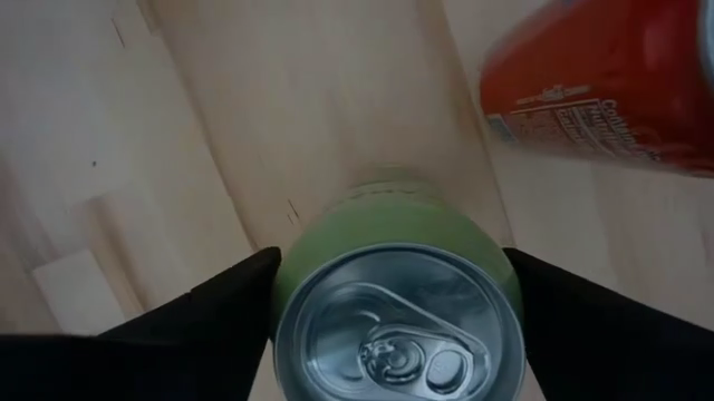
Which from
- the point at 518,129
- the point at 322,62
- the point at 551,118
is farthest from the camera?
the point at 322,62

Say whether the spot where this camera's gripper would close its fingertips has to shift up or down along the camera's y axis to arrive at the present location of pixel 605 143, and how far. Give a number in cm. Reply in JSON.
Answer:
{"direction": "up", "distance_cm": 3.6}

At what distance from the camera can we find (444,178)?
0.192 meters

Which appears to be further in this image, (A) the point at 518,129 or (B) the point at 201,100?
(B) the point at 201,100

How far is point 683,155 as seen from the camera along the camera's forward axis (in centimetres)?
7.8

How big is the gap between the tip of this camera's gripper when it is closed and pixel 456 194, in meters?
0.097

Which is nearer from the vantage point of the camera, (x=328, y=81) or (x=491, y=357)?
(x=491, y=357)

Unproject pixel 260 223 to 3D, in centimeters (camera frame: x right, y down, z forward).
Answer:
(-5.5, 1.1, 20.2)

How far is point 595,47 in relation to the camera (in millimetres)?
87

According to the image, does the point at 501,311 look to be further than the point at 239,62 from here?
No

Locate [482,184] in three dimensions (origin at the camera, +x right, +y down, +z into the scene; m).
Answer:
(0.066, -0.011, 0.192)

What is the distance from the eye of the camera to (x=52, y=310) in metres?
0.218

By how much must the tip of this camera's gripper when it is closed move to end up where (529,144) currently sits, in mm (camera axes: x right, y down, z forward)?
(63, -45, 44)

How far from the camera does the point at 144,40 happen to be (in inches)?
7.32

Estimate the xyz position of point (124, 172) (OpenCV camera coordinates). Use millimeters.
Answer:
(-131, -18, 200)

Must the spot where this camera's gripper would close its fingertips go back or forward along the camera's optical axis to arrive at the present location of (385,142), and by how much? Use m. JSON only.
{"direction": "forward", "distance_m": 0.081}

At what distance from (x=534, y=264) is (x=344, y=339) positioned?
52 mm

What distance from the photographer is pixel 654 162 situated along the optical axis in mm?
88

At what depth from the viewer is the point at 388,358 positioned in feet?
0.264

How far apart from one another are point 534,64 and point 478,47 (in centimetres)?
6.8

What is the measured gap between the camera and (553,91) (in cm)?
10.7

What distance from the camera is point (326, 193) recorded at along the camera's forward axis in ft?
0.646

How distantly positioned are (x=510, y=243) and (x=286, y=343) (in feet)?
0.501

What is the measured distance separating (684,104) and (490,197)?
0.123 meters

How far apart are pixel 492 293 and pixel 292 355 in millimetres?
47

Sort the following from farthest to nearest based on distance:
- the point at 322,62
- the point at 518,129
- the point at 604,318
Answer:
1. the point at 322,62
2. the point at 518,129
3. the point at 604,318

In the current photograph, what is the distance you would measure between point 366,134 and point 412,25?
58 millimetres
